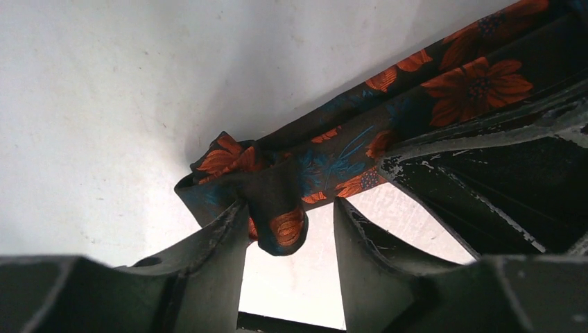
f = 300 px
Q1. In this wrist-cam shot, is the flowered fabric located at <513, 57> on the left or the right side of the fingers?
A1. right

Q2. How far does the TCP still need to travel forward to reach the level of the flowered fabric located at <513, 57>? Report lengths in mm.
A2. roughly 33 millimeters

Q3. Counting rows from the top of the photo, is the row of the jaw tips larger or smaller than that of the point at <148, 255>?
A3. smaller

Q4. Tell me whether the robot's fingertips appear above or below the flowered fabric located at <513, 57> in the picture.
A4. below

